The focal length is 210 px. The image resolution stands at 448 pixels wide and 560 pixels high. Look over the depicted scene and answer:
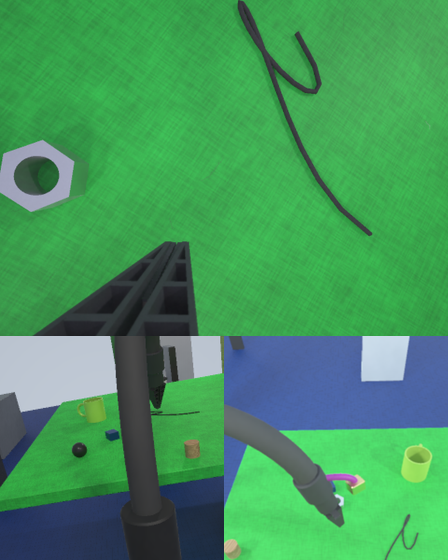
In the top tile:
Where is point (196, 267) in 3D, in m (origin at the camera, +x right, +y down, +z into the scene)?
(-0.021, 0.077, 0.166)

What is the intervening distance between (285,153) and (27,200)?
18.1 centimetres

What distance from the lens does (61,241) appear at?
0.154 m

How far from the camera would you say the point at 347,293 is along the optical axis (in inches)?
7.19

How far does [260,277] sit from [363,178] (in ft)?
0.418

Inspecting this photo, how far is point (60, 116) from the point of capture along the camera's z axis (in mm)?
159

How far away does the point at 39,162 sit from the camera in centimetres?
15.0

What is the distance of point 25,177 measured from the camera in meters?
0.144

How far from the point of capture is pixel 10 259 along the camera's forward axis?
14.9 cm

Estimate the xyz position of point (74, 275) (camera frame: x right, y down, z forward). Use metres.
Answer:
(-0.105, 0.075, 0.154)

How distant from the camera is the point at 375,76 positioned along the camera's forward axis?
19.9cm

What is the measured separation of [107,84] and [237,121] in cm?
10.1

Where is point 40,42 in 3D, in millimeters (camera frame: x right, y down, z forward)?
(-130, -89, 160)

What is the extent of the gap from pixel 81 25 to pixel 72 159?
10.2 centimetres

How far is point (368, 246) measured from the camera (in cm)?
18.8

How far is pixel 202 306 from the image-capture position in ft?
0.541

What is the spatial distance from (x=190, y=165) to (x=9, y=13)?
16.3cm

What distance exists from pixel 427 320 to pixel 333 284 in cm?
10.7
